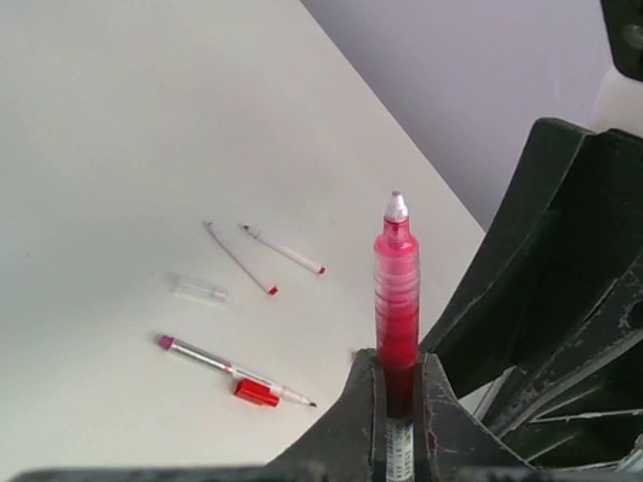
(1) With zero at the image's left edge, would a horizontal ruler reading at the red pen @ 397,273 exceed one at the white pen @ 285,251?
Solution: Yes
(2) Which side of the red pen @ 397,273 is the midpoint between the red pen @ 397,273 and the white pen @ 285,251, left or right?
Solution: Left
